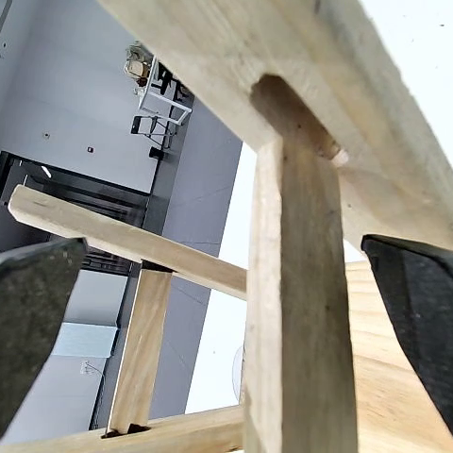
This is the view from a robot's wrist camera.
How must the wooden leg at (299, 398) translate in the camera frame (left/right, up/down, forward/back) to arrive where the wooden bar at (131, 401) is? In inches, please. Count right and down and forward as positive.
(-3.1, 2.7, 4.6)
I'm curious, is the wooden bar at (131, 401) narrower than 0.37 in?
No.
